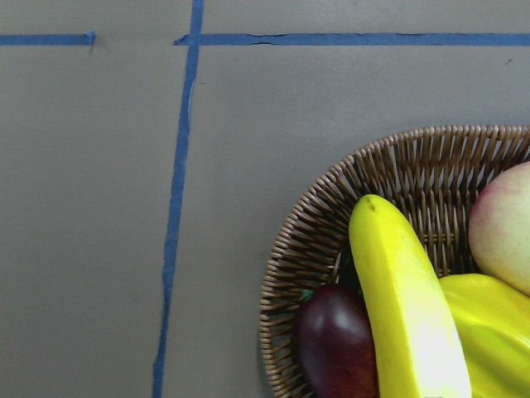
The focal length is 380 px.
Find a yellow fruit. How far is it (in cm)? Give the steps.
Pixel: (420, 361)
Endpoints: (366, 306), (442, 291)
Span in pixels = √((442 − 366)² + (306 − 291)²) = 77 px
Physical span ≈ 3.9 cm
Distance = focal length × physical span / span in pixels = 380 × 3.9 / 77 = 19.2 cm
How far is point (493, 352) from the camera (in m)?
0.182
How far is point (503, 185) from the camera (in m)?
0.213
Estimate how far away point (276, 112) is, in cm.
29.8
